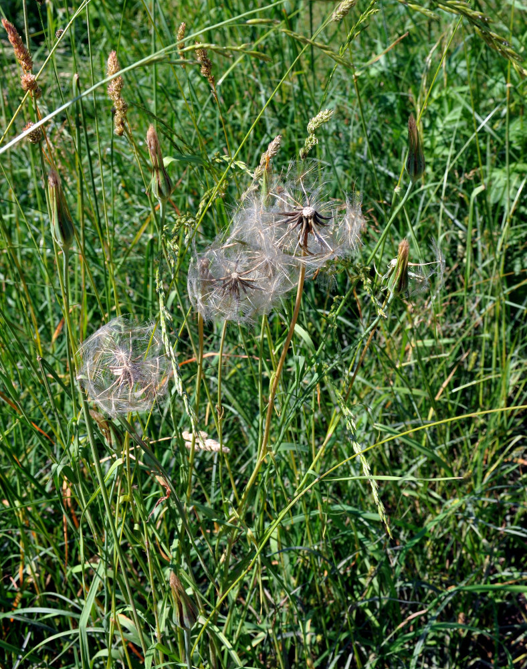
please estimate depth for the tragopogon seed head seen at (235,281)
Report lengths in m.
Approx. 0.618 metres.
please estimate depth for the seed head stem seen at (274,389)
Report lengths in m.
Approx. 0.611 metres.
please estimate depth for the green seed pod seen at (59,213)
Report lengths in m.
Approx. 0.575 metres.
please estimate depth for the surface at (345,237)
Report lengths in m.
Approx. 0.630 metres.
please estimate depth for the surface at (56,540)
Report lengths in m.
Approx. 0.846 metres.
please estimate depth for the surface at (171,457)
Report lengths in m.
Approx. 0.867 metres.
